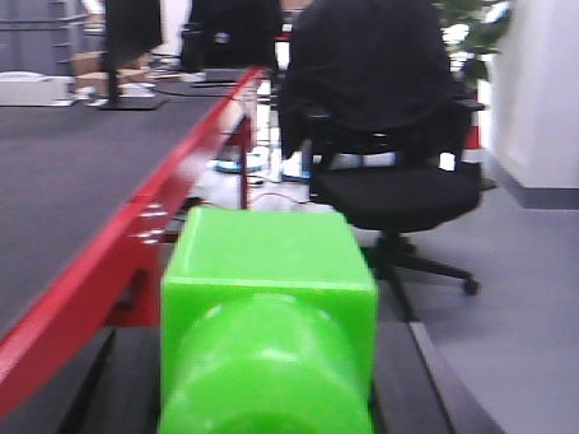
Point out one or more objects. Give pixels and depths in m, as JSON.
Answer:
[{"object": "green block", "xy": [269, 405], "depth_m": 0.075}, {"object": "office chair", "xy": [384, 101], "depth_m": 2.244}]

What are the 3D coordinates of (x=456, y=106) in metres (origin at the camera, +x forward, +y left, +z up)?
(2.181, -0.568, 0.381)

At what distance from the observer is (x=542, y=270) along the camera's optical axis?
2498 mm

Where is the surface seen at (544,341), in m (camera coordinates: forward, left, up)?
(2.056, -0.792, -0.388)

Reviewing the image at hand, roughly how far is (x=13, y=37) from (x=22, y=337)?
185.6 cm

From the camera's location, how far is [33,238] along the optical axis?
35.42 inches

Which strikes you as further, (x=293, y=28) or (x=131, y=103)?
(x=293, y=28)

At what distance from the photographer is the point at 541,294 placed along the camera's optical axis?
2326 mm

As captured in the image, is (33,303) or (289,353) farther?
(33,303)

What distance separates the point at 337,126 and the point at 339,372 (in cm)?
216.2

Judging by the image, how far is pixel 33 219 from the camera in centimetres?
96.7

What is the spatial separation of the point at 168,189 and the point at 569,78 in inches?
89.18

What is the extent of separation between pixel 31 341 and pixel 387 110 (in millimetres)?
1844

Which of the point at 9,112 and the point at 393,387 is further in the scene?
the point at 9,112

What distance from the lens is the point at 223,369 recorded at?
0.077 meters

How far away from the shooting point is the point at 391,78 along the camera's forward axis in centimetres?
224.0

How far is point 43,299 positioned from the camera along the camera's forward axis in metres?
0.684

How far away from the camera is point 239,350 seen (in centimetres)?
7.8
